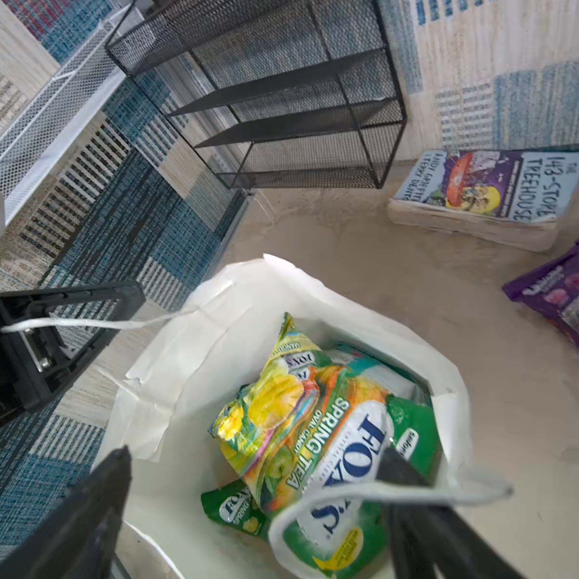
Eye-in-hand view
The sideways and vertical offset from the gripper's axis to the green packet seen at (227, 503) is 2cm to the left and 21cm down.
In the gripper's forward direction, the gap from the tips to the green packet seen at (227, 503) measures 12cm.
